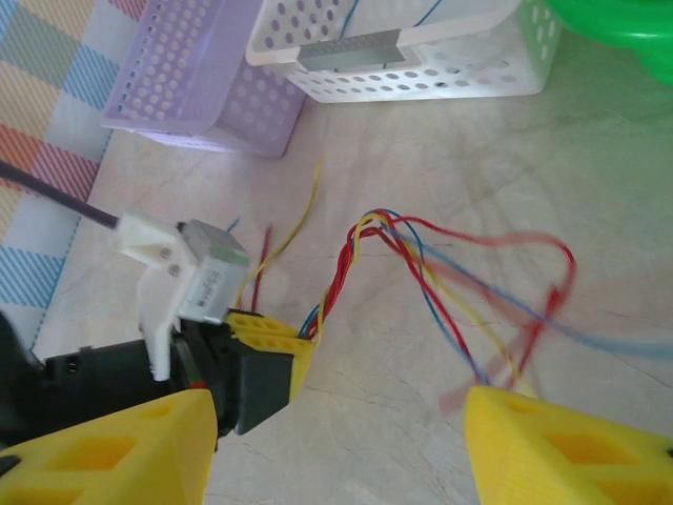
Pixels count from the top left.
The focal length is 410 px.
Input: With x increasing rightward, is the step dx from the image centre to the white basket at pixel column 475, row 47 positive?
A: yes
B: no
Output: A
Input: Which side should I shove the green basket at pixel column 638, row 25 from, left or right, so it slides out of the frame across the more distant side edge?
A: left
B: right
Output: B
Input: If I add a logo on one half, which half keeps it off the part of the white basket at pixel column 475, row 47, left or right?
A: right
B: left
Output: B
